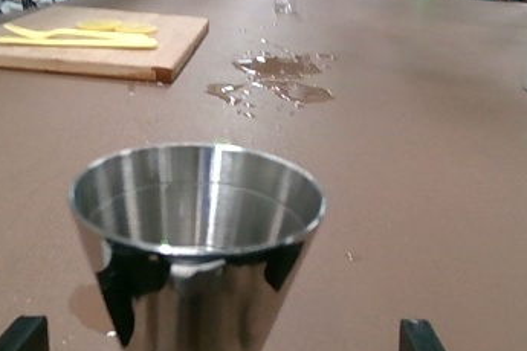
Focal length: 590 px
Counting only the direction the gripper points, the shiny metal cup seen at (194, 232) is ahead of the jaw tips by 0.8 cm.
